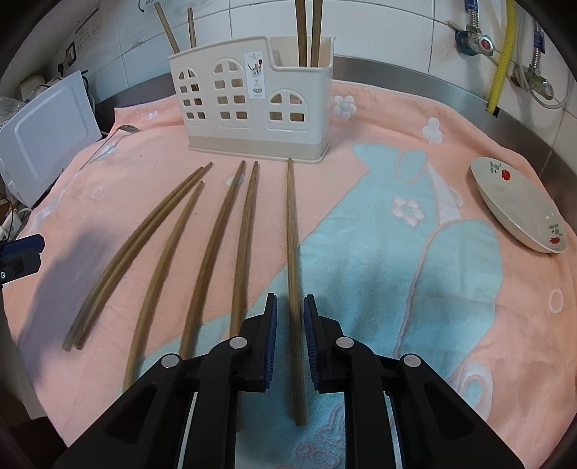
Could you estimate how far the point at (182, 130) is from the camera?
32.7 centimeters
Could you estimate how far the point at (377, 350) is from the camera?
11.1 centimeters
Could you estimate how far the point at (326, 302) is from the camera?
13.3 centimeters
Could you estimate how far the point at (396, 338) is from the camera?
11.4 centimeters
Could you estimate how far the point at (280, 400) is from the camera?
9.7 centimeters
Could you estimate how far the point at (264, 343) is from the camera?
8.1 centimeters
